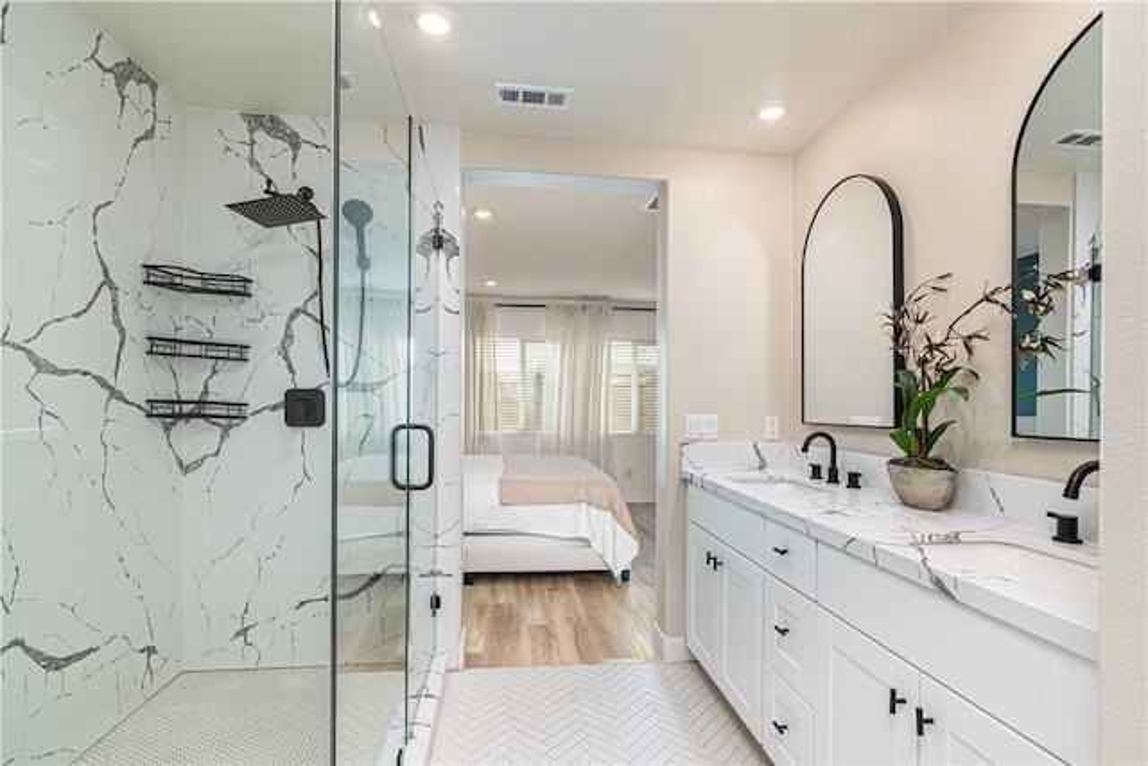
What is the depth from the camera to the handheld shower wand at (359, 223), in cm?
143.5
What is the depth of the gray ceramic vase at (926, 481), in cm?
162.7
